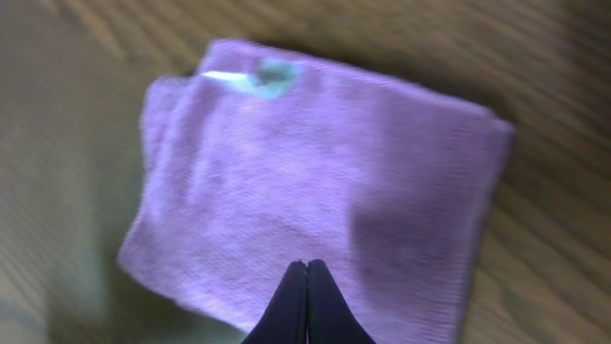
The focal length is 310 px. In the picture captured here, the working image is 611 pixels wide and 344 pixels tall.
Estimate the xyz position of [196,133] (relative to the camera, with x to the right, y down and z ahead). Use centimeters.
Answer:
(-5.7, -2.0, 16.6)

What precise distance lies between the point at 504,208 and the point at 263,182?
114mm

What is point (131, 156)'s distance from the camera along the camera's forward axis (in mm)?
189

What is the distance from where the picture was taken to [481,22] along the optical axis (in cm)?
14.1

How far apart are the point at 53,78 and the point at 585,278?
314mm

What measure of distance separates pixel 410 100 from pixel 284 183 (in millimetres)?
71

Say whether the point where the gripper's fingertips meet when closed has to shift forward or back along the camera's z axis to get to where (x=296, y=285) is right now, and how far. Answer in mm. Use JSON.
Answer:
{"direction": "back", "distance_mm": 20}

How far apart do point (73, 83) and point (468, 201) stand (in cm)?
24.0

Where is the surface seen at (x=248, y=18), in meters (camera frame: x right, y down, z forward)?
(-0.029, -0.083, 0.168)

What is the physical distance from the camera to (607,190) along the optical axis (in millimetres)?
132

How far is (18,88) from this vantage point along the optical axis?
0.21 meters

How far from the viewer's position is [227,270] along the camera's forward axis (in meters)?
0.16

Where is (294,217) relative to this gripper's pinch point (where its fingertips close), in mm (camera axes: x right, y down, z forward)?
(-4, -12, 57)

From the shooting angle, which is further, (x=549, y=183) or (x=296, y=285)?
(x=549, y=183)

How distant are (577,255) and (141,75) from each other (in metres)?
0.24

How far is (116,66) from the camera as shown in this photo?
0.621ft

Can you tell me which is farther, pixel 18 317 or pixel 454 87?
pixel 18 317

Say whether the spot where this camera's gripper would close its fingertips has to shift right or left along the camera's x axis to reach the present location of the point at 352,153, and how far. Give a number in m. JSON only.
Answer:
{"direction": "right", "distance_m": 0.024}

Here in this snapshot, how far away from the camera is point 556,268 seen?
137 mm

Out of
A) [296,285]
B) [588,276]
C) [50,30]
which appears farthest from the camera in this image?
[50,30]

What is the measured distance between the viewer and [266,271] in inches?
6.05

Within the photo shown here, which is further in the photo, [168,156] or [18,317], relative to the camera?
[18,317]

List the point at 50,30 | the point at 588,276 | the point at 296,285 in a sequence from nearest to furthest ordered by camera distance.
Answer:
1. the point at 296,285
2. the point at 588,276
3. the point at 50,30

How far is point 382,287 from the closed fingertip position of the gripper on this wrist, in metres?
0.07

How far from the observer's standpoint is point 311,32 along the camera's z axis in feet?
0.53

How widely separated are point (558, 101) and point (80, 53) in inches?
10.45

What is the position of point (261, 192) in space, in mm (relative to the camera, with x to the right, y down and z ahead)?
(-21, 11, 156)
